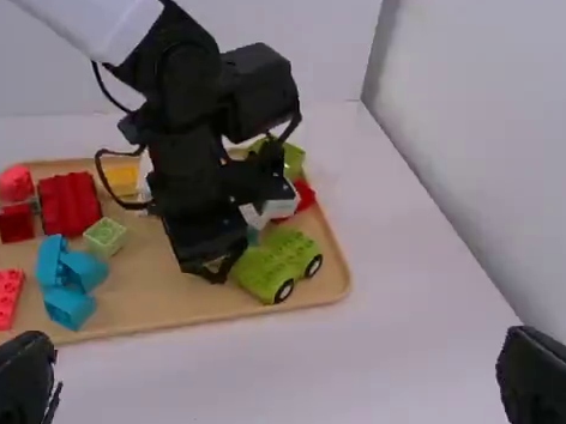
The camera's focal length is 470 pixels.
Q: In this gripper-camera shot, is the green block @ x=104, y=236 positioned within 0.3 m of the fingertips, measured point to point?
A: No.
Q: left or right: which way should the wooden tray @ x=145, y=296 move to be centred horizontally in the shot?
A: Right.
